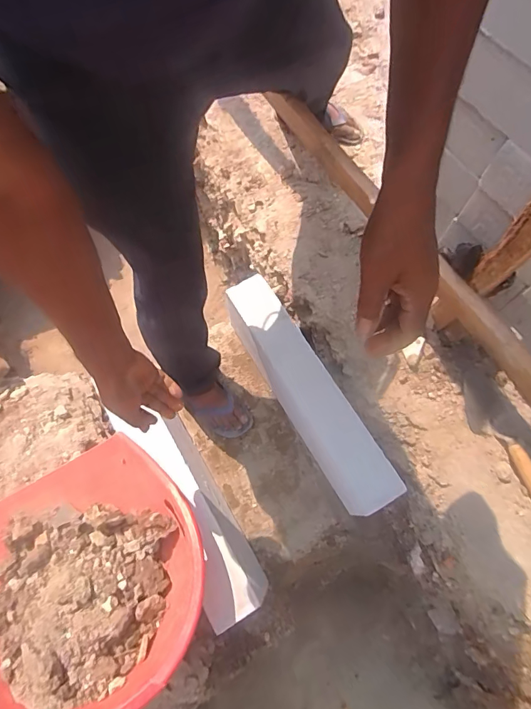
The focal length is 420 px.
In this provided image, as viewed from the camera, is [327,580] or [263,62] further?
[327,580]

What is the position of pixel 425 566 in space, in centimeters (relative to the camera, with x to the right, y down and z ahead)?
(38.4, 50.8, 100.5)

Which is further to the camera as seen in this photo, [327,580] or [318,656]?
[318,656]

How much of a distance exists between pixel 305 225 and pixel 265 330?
0.344 metres

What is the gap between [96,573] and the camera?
2.487 ft

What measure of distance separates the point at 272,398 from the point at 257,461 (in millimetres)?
174

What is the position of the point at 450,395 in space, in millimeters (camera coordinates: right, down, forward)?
(432, 96, 978)

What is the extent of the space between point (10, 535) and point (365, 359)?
32.61 inches

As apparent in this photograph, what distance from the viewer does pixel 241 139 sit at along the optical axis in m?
1.276

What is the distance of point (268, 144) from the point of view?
126.3cm

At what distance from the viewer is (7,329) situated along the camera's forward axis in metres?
1.910

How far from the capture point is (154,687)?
630mm

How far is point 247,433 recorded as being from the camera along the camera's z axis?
1.133 meters

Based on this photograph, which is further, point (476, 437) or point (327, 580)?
point (327, 580)

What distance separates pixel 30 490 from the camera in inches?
33.27

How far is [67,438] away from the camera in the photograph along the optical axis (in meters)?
0.891

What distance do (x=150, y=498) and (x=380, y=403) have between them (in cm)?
55.1

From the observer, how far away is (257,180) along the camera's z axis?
1218 mm

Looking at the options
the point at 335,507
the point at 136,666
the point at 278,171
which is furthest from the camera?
the point at 278,171

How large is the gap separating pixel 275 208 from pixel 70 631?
1050mm

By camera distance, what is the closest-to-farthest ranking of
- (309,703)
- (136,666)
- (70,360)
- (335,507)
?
(136,666) < (335,507) < (309,703) < (70,360)

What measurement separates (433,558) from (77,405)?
0.897 m

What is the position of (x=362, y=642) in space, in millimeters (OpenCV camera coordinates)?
(363, 1082, 1572)
